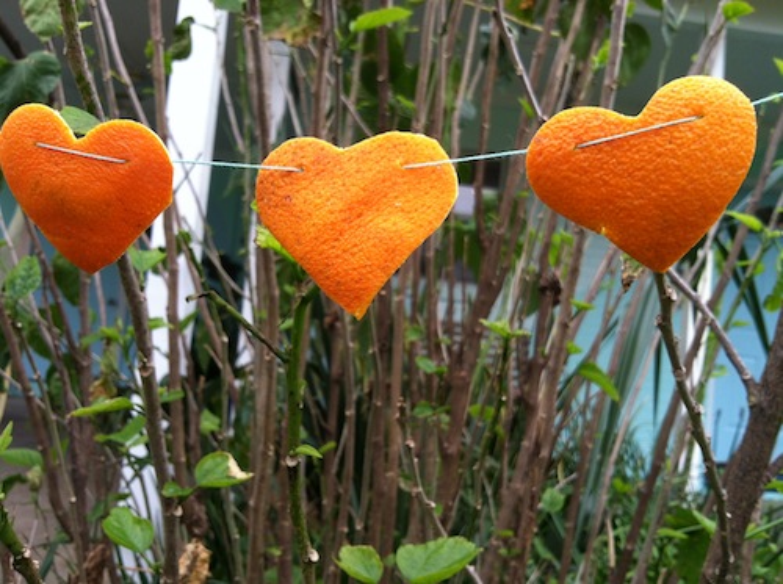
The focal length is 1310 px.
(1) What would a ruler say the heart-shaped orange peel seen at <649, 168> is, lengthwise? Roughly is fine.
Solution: 63 mm
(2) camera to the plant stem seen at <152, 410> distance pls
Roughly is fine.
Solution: 457 mm
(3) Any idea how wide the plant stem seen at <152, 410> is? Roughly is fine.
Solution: 6 mm
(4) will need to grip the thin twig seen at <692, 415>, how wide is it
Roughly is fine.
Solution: 5 mm
